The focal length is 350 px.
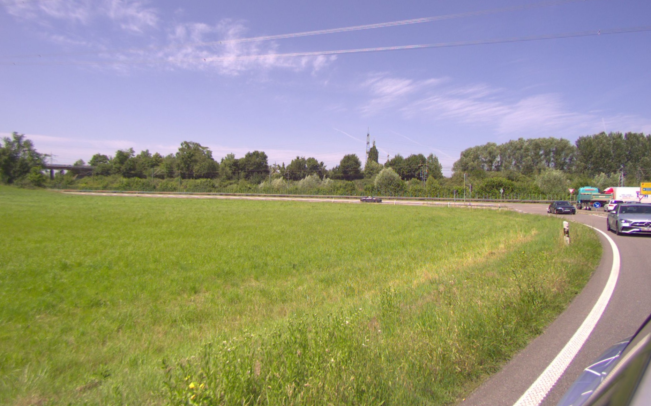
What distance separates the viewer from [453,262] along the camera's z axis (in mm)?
12152

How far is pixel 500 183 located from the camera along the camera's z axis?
3008 inches

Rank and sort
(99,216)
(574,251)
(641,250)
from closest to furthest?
1. (574,251)
2. (641,250)
3. (99,216)

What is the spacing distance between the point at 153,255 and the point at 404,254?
9473 mm

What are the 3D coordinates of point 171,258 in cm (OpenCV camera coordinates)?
(-517, 180, 1151)

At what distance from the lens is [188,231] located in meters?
19.9

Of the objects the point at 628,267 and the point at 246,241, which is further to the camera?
the point at 246,241

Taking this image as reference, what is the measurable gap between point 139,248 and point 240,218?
14.0 meters

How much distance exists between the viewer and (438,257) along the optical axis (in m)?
13.4

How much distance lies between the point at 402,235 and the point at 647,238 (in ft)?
33.0

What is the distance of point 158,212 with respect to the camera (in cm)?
3111

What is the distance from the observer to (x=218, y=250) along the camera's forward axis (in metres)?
13.8

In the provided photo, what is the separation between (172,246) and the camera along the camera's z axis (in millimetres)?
15346

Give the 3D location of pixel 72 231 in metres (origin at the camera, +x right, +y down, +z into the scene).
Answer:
(-13.76, 1.50, 18.55)

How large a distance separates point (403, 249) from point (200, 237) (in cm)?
1032

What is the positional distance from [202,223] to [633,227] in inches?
919

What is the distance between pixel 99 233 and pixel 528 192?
7940 cm

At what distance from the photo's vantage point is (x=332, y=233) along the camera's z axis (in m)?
20.2

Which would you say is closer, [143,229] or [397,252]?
[397,252]

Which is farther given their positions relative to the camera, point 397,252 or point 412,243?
point 412,243

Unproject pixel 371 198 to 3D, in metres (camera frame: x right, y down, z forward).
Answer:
(9.35, -0.88, 71.36)

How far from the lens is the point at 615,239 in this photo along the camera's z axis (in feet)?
46.1

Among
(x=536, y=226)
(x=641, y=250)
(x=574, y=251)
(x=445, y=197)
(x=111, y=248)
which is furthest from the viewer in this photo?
(x=445, y=197)
